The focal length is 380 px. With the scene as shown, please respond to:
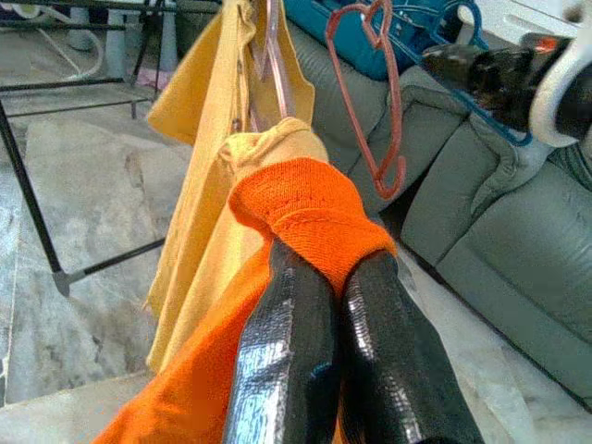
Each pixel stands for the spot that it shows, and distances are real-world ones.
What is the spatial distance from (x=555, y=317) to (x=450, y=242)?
336mm

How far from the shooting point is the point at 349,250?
0.240 ft

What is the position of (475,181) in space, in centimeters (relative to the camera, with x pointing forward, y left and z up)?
(105.4, -49.4, 11.2)

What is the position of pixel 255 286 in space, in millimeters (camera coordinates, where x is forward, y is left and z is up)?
(94, 11, -16)

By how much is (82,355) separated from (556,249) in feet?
3.694

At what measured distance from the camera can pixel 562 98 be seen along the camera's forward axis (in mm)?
226

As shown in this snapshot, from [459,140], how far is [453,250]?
1.126ft

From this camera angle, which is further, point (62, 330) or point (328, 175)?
point (62, 330)

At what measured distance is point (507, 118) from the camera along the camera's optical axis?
10.65 inches

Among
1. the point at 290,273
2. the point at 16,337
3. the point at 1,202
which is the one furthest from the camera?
the point at 1,202

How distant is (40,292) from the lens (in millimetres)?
833

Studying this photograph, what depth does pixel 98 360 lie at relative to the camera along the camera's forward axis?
0.786 meters

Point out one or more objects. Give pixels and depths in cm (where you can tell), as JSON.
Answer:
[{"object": "orange cloth", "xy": [310, 213], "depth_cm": 7.9}, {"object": "grey sofa", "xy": [499, 232]}]

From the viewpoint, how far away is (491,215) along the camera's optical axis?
1.035 meters

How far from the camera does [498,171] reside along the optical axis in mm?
996

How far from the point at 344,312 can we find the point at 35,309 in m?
0.954

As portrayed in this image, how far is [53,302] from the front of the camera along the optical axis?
82.8 centimetres

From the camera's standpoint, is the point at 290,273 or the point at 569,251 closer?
the point at 290,273
